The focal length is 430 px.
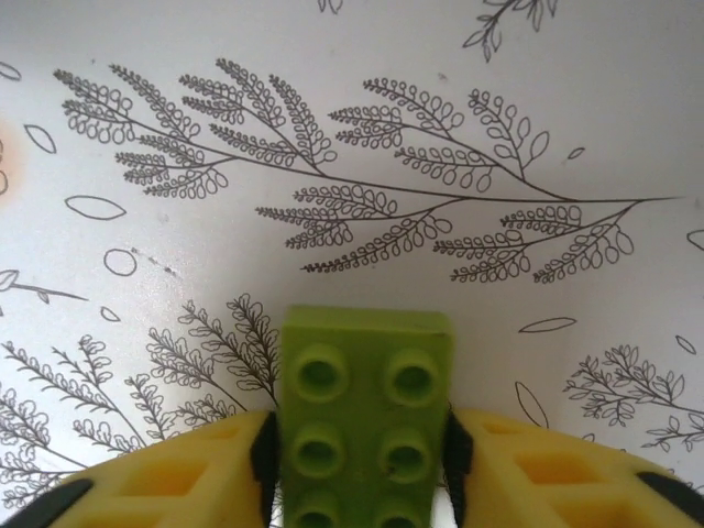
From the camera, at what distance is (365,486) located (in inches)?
3.33

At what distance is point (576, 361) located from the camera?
3.40 inches

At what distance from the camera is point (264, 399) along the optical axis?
9.1cm

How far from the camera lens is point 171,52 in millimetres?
73

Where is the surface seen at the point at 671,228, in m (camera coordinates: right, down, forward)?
(0.059, -0.007, 0.079)

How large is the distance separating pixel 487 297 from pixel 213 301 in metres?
0.054

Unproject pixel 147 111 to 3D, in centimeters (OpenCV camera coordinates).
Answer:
(-3.7, -2.7, 7.6)

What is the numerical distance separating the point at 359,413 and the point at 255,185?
46 millimetres

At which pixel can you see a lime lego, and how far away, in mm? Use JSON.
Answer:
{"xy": [365, 385], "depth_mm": 78}

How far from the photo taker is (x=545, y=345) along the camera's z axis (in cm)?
8.6

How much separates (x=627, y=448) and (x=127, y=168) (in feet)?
0.383

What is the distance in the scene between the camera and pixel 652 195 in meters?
0.077

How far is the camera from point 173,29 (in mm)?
72

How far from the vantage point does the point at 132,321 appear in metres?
0.087

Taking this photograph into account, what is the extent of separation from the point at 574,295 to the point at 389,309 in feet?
0.118
